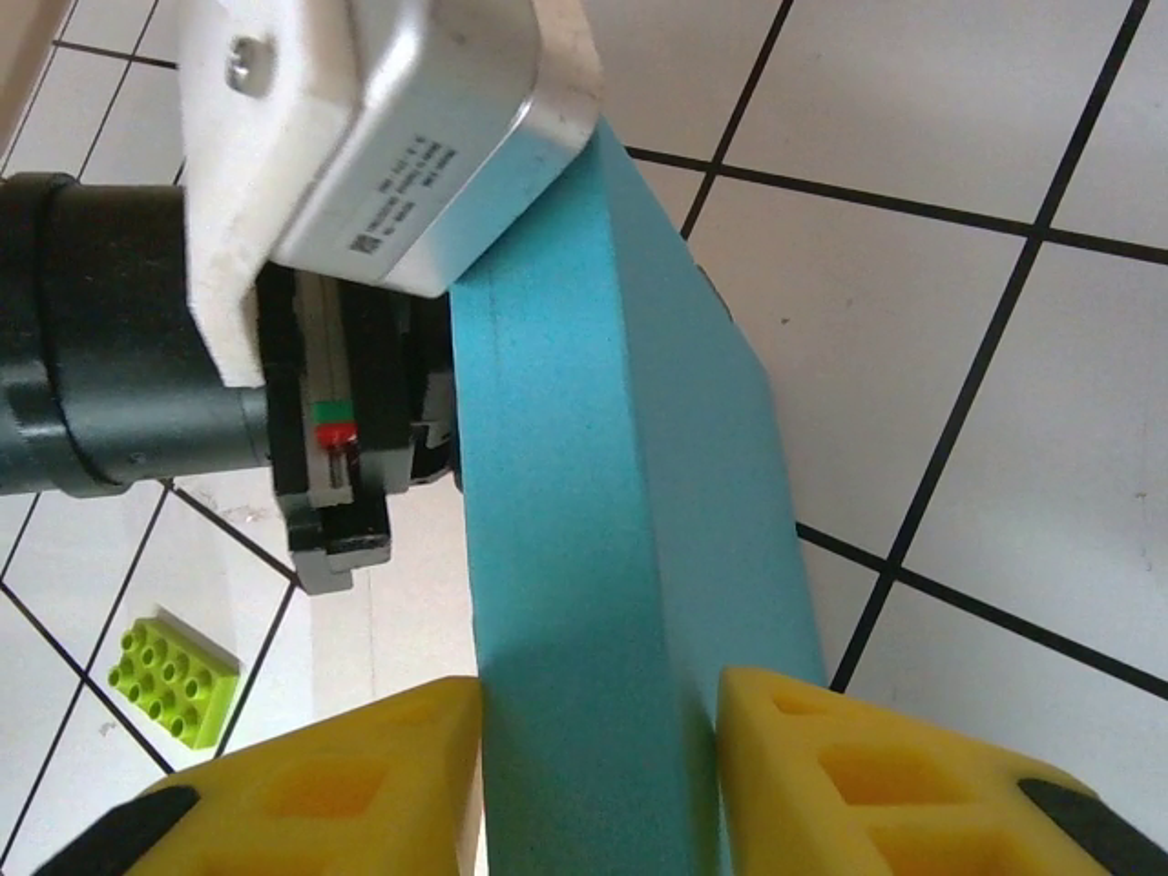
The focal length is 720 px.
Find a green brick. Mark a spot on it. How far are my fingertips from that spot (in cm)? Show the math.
Where the fingertips would meet: pixel (599, 711), depth ~ 9.3 cm
Green brick: pixel (185, 685), depth ~ 28.9 cm
Ahead = object depth - fingertip depth = 28.9 - 9.3 = 19.6 cm
Right of the fingertips ~ -16.3 cm
Down from the fingertips ~ 6.3 cm
Total distance = sqrt(ahead**2 + right**2 + down**2) = sqrt(19.6**2 + (-16.3)**2 + 6.3**2) = 26.3 cm
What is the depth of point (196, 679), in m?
0.287
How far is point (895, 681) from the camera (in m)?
0.189
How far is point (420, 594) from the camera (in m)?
0.262
